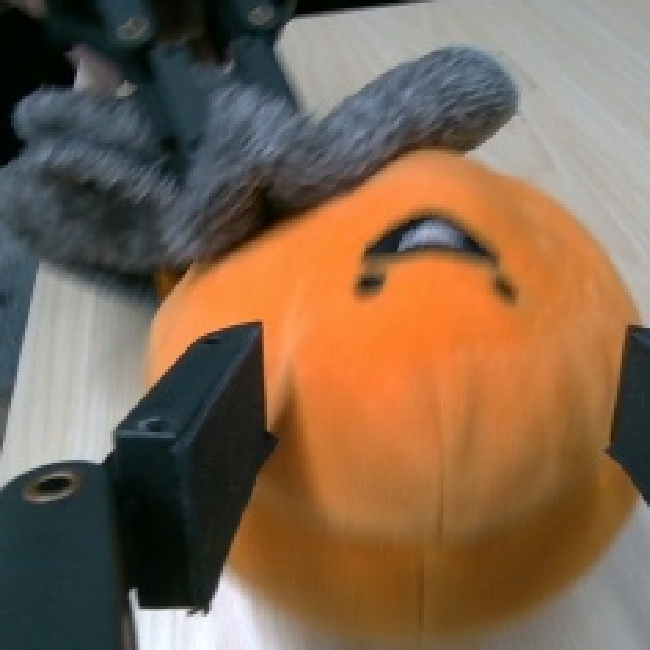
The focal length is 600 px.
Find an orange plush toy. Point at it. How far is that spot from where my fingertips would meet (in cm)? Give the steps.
Where the fingertips would meet: at (429, 354), depth: about 11.2 cm
Orange plush toy: at (433, 293), depth: about 13.0 cm
Ahead = object depth - fingertip depth = 13.0 - 11.2 = 1.8 cm
Right of the fingertips: about 0.2 cm
Down from the fingertips: about -1.2 cm
Distance = sqrt(ahead^2 + right^2 + down^2) = sqrt(1.8^2 + 0.2^2 + (-1.2)^2) = 2.2 cm
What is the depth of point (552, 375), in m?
0.120
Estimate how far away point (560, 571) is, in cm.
13.2
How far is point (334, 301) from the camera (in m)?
0.117
